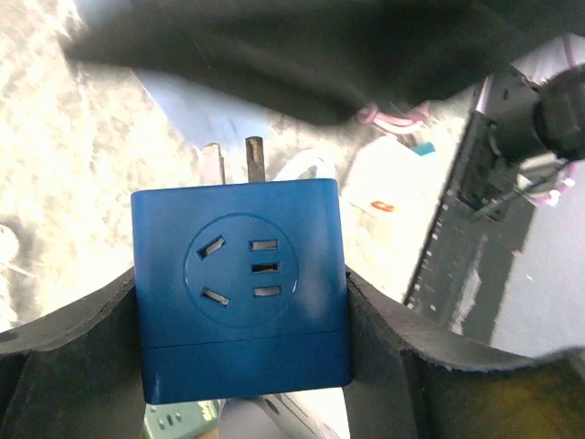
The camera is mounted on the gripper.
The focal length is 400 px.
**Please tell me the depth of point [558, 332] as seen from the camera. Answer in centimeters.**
50.4

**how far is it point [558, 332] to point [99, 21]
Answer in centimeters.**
58.9

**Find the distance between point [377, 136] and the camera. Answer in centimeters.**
44.6

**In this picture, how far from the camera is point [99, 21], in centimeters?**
8.6

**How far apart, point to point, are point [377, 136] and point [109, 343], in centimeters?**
39.9

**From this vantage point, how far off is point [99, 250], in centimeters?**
32.8

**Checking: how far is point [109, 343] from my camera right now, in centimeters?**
9.1

